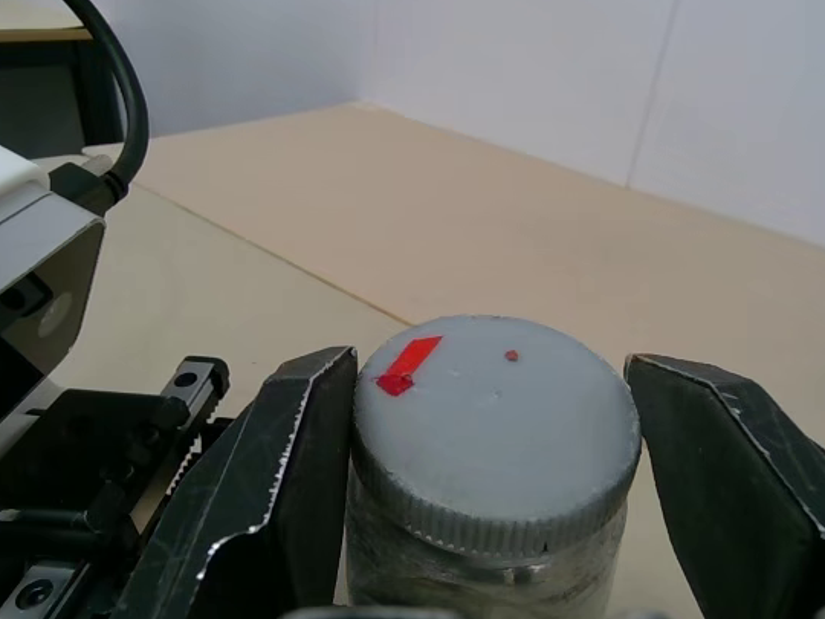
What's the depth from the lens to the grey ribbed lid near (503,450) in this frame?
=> 0.083 m
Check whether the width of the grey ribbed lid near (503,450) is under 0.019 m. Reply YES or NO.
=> NO
